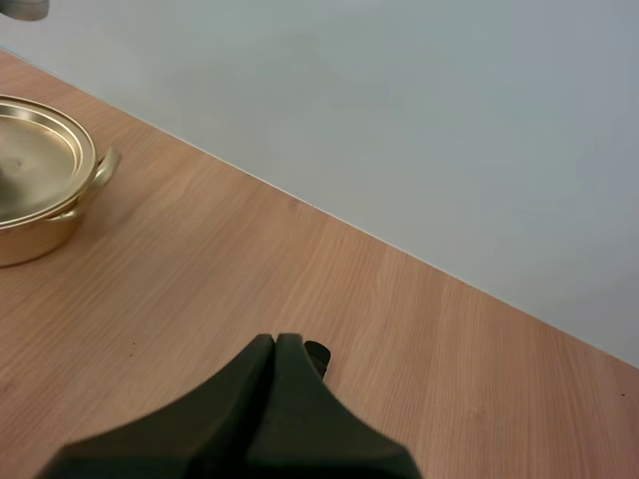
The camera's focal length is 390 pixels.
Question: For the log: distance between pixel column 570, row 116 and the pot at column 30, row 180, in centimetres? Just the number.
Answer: 45.6

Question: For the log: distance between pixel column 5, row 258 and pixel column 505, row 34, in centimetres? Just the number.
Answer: 44.5

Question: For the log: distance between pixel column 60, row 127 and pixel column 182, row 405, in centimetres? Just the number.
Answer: 39.2

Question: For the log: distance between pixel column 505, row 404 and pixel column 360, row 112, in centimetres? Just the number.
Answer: 33.6

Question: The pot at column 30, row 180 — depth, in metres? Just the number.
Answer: 0.312

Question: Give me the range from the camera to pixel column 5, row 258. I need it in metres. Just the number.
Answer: 0.314

